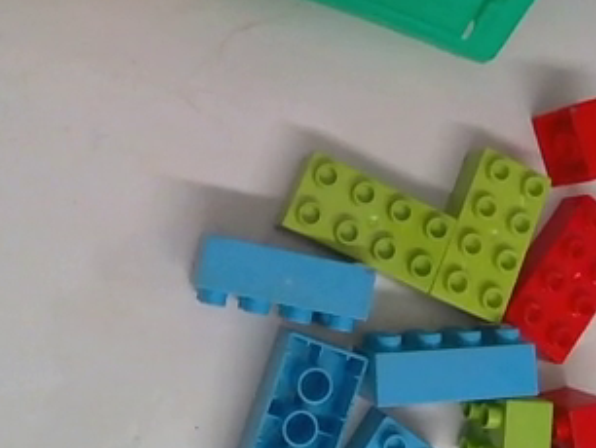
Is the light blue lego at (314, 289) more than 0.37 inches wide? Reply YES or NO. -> YES
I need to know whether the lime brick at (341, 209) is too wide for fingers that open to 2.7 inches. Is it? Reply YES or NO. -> NO
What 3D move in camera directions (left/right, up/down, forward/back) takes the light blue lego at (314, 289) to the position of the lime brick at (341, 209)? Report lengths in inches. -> 0.4 inches right / 1.1 inches up / 0.7 inches forward
